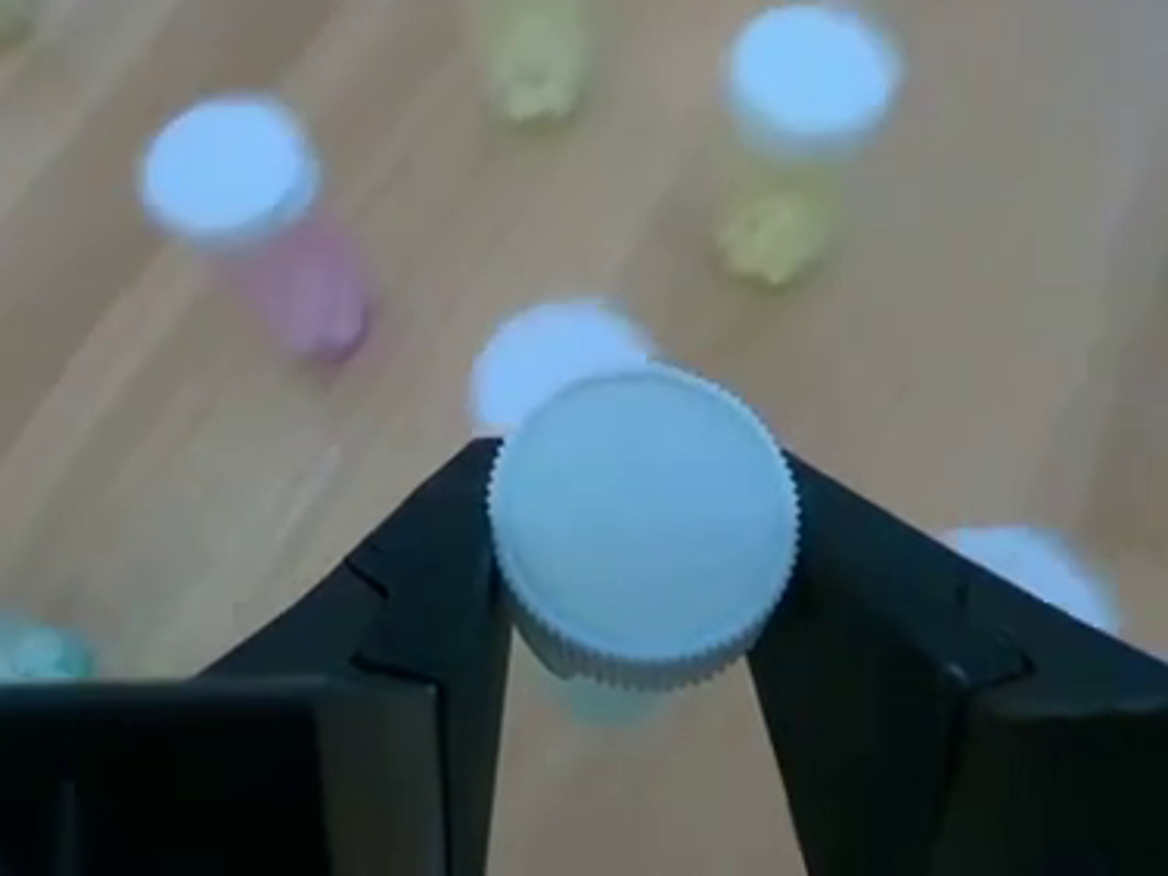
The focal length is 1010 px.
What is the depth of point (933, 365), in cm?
20.6
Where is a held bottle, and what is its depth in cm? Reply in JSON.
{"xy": [641, 529], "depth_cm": 8.6}
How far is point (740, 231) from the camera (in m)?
0.217
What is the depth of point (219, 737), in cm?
3.4
